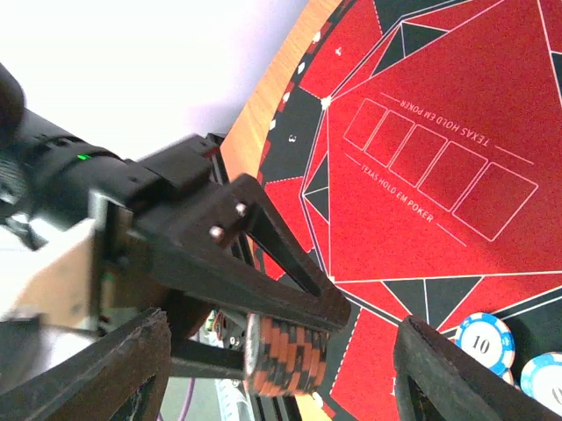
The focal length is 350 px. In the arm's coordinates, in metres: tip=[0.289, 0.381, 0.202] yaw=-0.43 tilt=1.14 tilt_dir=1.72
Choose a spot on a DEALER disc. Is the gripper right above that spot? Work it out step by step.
DEALER disc: at (483, 337)
Where the gripper would land: (529, 334)
Offset right in the image ≈ -0.024 m
Offset up in the image ≈ -0.001 m
Image right, in the arm's axes = (cos(yaw), sin(yaw)) = (cos(-0.43), sin(-0.43)) = (0.909, -0.417)
Image up, in the arm's axes = (-sin(yaw), cos(yaw)) = (0.417, 0.909)
Move = offset right × image right + offset up × image up = -0.024 × (0.909, -0.417) + (-0.001) × (0.417, 0.909) = (-0.022, 0.009) m
Target = tip + move = (0.289, 0.381) + (-0.022, 0.009) = (0.267, 0.390) m
Distance to move = √((-0.022)² + 0.009²) = 0.024 m
Lined up (within 0.02 m)? 0.024 ≥ 0.02, so no
